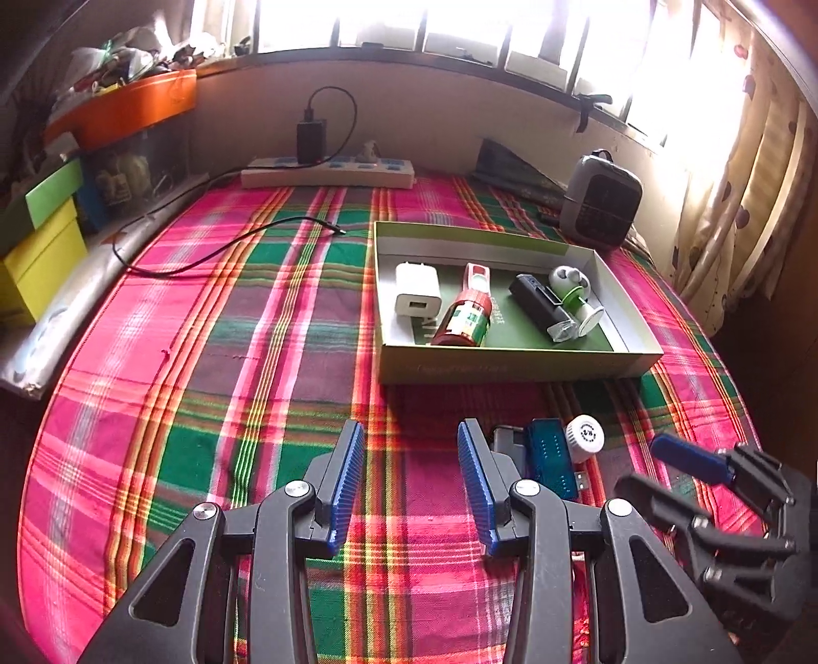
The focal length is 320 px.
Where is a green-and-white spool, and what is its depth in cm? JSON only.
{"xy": [575, 302], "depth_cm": 24.3}
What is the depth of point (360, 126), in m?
0.43
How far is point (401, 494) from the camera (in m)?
0.15
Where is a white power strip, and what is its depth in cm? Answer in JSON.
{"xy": [327, 174], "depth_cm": 38.6}
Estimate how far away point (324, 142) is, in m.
0.38
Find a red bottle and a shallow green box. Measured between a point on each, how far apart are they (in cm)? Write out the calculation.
Red bottle: at (463, 322), depth ≈ 19.0 cm
Shallow green box: at (512, 358), depth ≈ 18.2 cm
Gap across the image ≈ 3.6 cm
Depth gap = 19.0 - 18.2 = 0.8 cm
Distance = sqrt(gap across the image^2 + depth gap^2) = sqrt(3.6^2 + 0.8^2) = 3.7 cm
